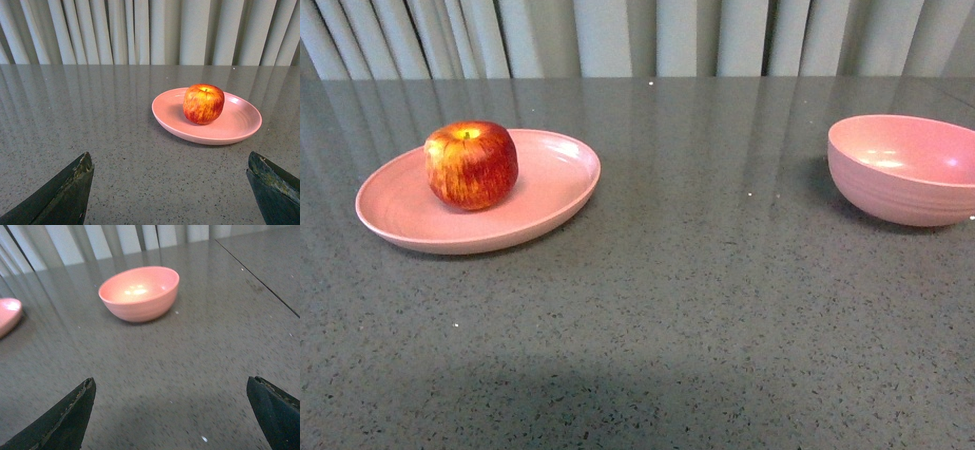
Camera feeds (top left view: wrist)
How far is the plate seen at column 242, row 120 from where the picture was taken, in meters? about 0.348 m
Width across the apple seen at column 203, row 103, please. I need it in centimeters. about 6.6 cm
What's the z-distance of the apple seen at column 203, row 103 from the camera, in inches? about 11.9 in
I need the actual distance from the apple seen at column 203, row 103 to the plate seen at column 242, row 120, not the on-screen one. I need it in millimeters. about 100 mm
